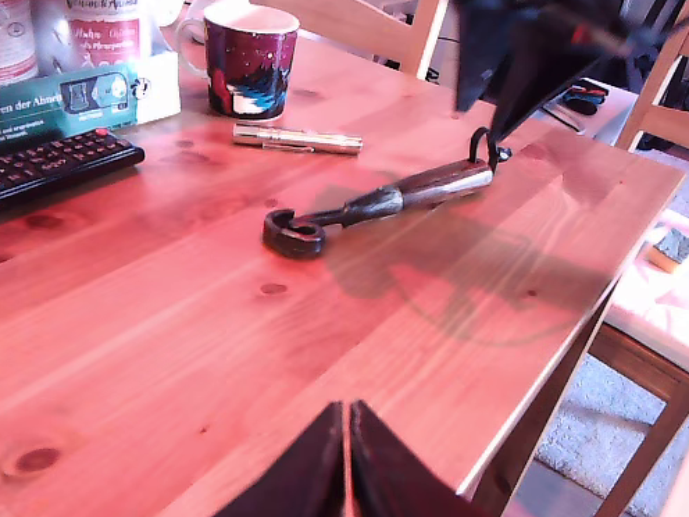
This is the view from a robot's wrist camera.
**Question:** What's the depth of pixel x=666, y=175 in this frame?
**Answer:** 24.0 inches, roughly.

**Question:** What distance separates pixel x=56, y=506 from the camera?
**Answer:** Approximately 9.5 inches.

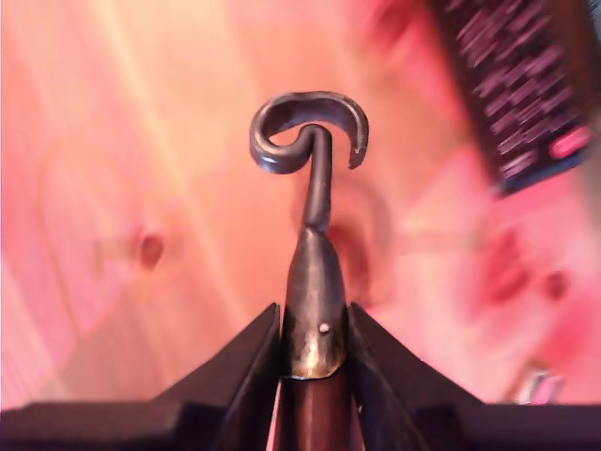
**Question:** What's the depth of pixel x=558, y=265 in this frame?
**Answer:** 8.8 inches, roughly.

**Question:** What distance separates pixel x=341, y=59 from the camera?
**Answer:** Approximately 8.1 inches.

